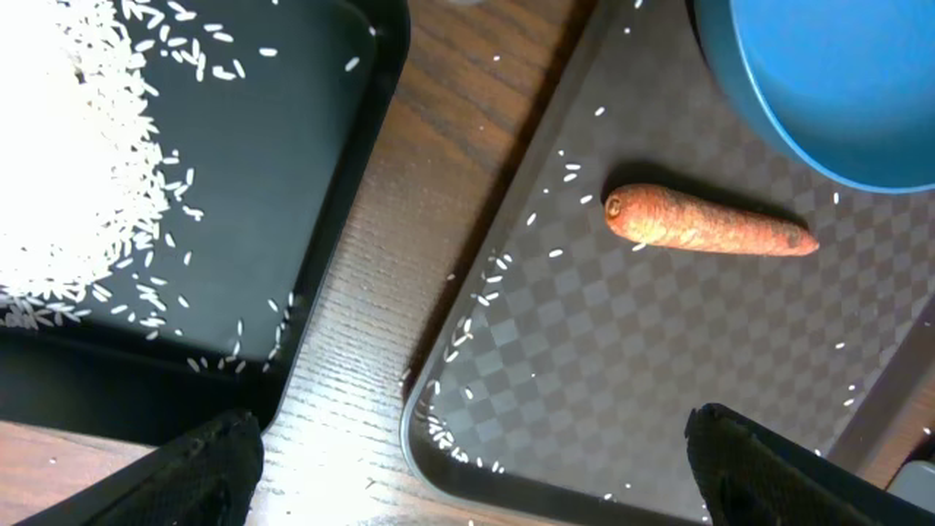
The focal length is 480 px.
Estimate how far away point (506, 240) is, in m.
0.220
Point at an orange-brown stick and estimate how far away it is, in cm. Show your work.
Position in the image: (653, 216)
Edges: (707, 251), (715, 203)
Apparent size = √((715 - 707)² + (251 - 203)²) = 49 px
Actual size ≈ 2.2 cm
Depth = focal length × actual size / apparent size = 480 × 2.2 / 49 = 21.6 cm
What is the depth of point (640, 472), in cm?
27.9
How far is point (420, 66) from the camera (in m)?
0.194
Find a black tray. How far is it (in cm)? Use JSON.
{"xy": [624, 335], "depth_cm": 24.9}
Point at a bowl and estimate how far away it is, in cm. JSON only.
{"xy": [823, 63], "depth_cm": 22.8}
